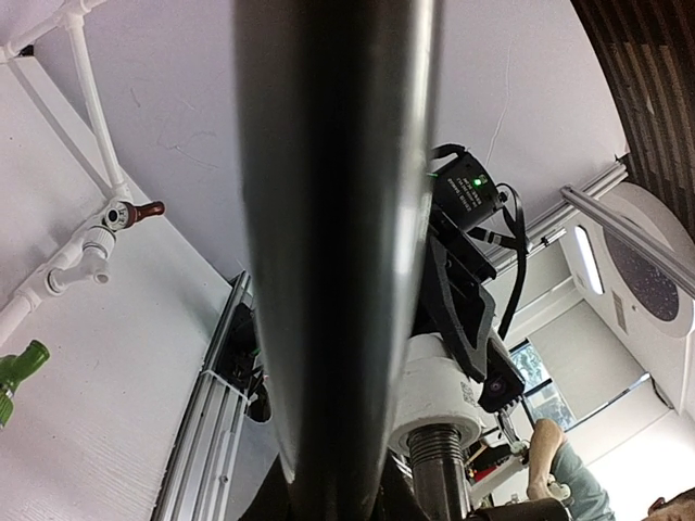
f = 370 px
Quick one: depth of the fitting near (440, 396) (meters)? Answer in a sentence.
In this image, the depth of the fitting near (440, 396) is roughly 0.128 meters.
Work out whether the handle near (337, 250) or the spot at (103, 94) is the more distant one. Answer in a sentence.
Comparing the handle near (337, 250) with the spot at (103, 94), the object at greater depth is the spot at (103, 94).
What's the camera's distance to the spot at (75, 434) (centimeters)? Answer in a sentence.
Looking through the camera, the spot at (75, 434) is about 31.5 centimeters away.
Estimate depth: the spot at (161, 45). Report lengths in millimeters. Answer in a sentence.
The spot at (161, 45) sits 583 millimeters from the camera.
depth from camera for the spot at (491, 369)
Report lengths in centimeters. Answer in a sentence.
Looking through the camera, the spot at (491, 369) is about 22.7 centimeters away.
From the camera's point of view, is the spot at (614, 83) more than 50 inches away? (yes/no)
Yes.
